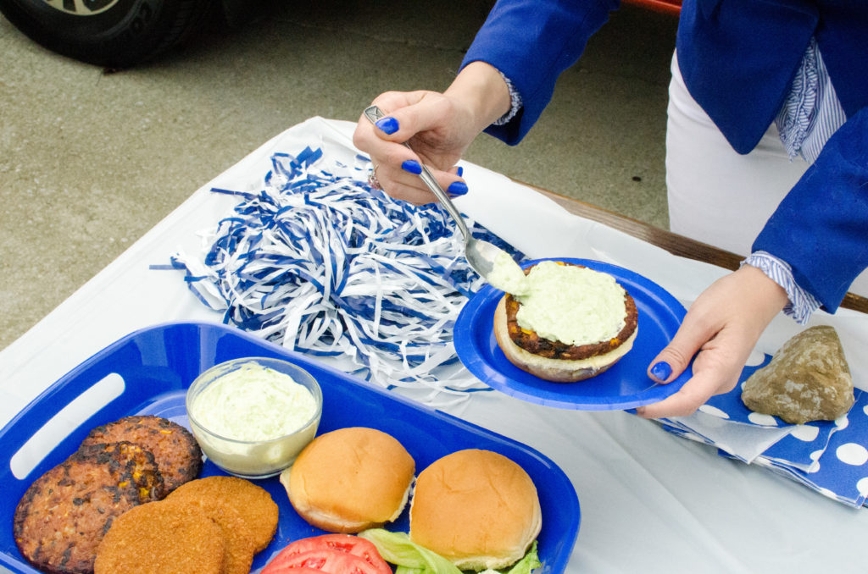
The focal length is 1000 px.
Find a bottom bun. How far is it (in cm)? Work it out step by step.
Location: (553, 364)
Opposite edges: (497, 342), (610, 366)
Apparent size = sqrt((610 - 497)^2 + (366 - 342)^2) = 116 px
Physical size ≈ 8.2 cm
Distance = focal length * physical size / apparent size = 1000 * 8.2 / 116 = 70.7 cm
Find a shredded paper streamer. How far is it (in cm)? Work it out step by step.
Location: (342, 273)
Opposite edges: (220, 220), (486, 387)
Apparent size = sqrt((486 - 220)^2 + (387 - 220)^2) = 314 px
Physical size ≈ 28.0 cm
Distance = focal length * physical size / apparent size = 1000 * 28.0 / 314 = 89.2 cm
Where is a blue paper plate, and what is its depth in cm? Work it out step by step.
Location: (597, 388)
Opposite edges: (458, 353), (688, 367)
Apparent size = sqrt((688 - 458)^2 + (367 - 353)^2) = 230 px
Physical size ≈ 17.0 cm
Distance = focal length * physical size / apparent size = 1000 * 17.0 / 230 = 73.9 cm
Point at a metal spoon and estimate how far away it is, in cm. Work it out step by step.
Location: (472, 245)
Opposite edges: (371, 106), (493, 269)
Apparent size = sqrt((493 - 371)^2 + (269 - 106)^2) = 204 px
Physical size ≈ 16.2 cm
Distance = focal length * physical size / apparent size = 1000 * 16.2 / 204 = 79.4 cm
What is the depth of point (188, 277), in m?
0.89
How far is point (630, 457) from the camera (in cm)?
76.9
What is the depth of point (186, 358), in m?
0.80
